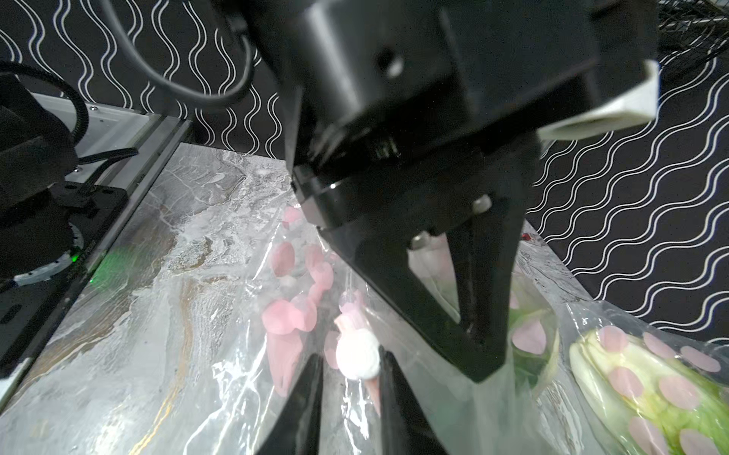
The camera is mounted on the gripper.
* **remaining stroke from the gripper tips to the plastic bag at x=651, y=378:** 4.1 in
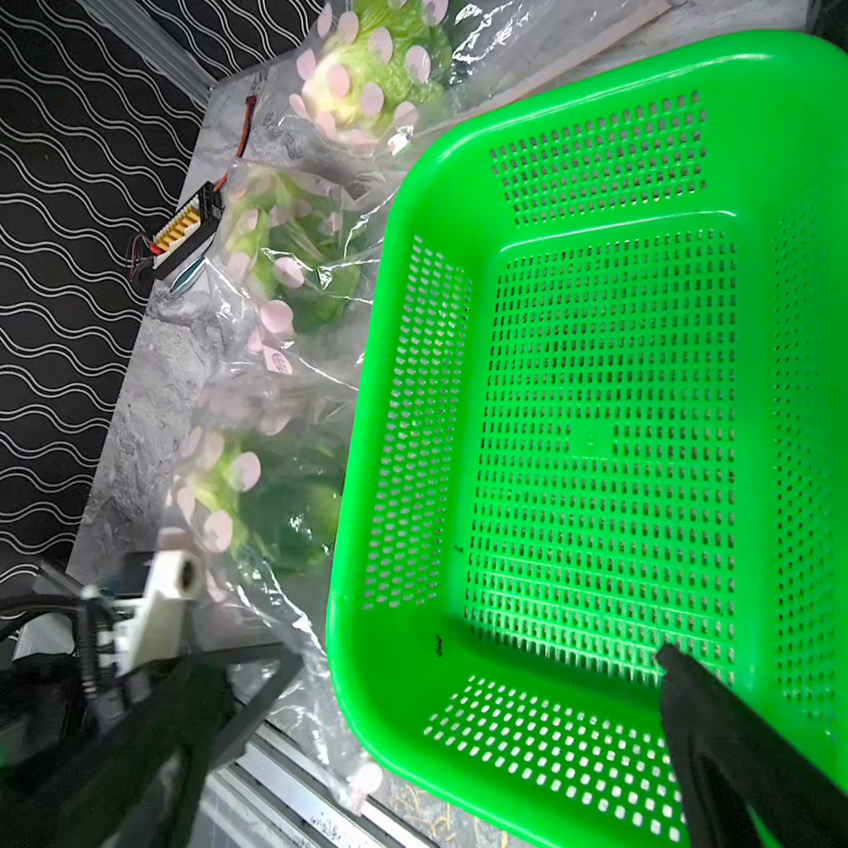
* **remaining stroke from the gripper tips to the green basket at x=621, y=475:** 8.1 in
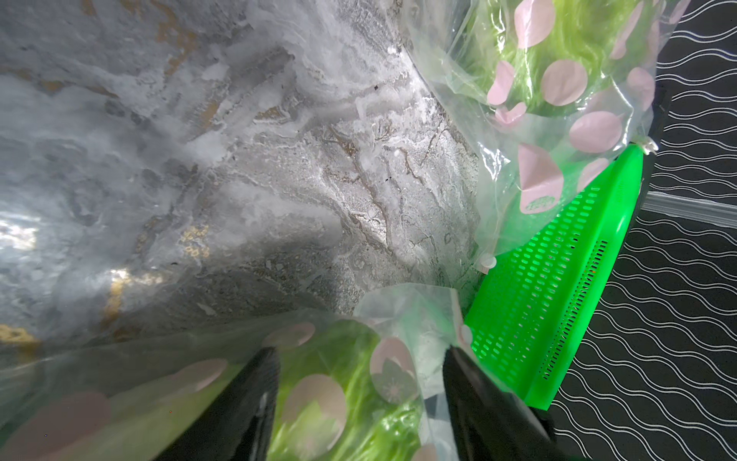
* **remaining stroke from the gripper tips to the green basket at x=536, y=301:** 6.0 in
